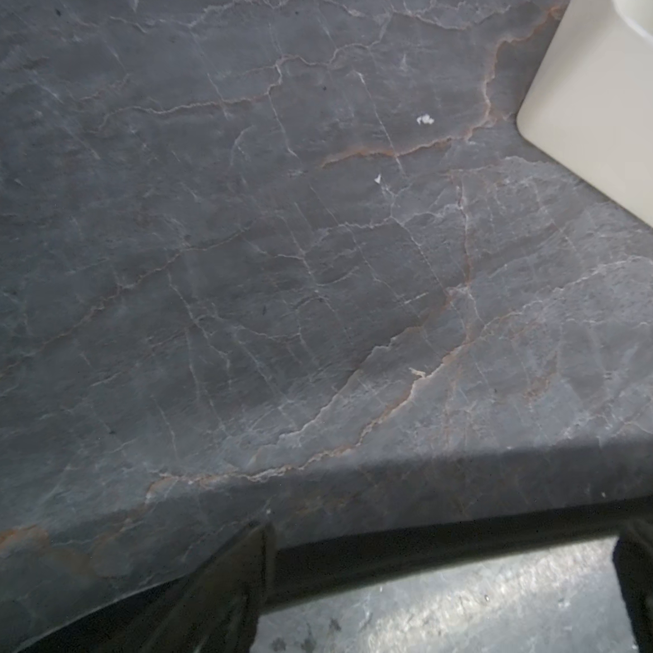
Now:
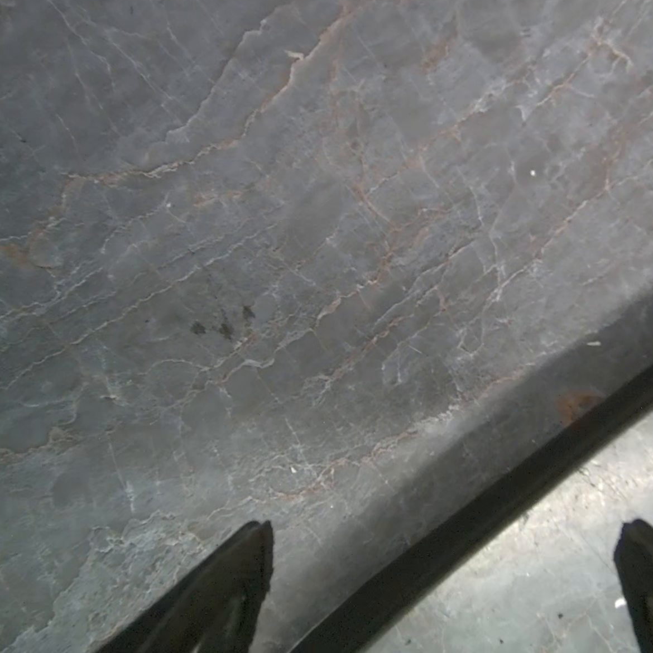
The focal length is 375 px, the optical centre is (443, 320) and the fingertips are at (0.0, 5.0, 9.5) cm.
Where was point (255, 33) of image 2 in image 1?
[384, 349]
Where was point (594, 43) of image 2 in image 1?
out of view
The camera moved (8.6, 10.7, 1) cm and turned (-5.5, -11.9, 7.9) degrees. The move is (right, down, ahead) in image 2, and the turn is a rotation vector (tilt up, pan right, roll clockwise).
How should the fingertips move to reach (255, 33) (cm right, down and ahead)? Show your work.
Match in image 1: (384, 349)
Lens distortion: small
Without the rotation = (384, 349) rotated by (5.5, 11.9, -7.9) degrees = (464, 315)
Shift in y = 315 - 33 = 282 px
Pixels from centre = 315 - 320 = -5 px
Depth = (focal length * move down - pixels from centre * move ahead) / shift = (375 * 10.7 - (-5) * 1) / 282 = (4012.5 - (-5)) / 282 = 4017.5 / 282 = 14.2 cm
Right of the camera ~ -7.1 cm
Down from the camera ~ -10.2 cm
From the fingertips = (right, down, depth) - fingertips = (-7.1, -10.2, 14.2) - (0.0, 5.0, 9.5) = (-7.1, -15.2, 4.7) cm
Between the fingers? no
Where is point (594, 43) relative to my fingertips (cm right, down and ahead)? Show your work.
Match in image 1: out of view, so can't triangulate
Estimated depth ~ 15.6 cm
Right of the camera ~ 6.3 cm
Down from the camera ~ -10.8 cm
From the fingertips = (right, down, depth) - fingertips = (6.3, -10.8, 15.6) - (0.0, 5.0, 9.5) = (6.3, -15.8, 6.1) cm
Between the fingers? no
